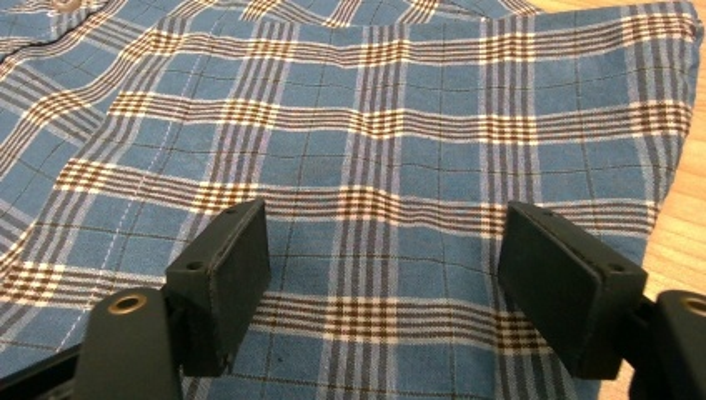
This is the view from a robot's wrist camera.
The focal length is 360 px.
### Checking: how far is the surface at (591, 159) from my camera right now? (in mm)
Approximately 141 millimetres.

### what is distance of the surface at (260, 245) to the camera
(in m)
Approximately 0.091 metres.

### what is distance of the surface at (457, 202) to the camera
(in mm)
Approximately 130 millimetres.

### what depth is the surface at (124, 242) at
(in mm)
Approximately 135 millimetres.

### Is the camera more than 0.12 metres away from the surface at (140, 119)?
Yes.

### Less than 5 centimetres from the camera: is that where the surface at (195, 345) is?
No.

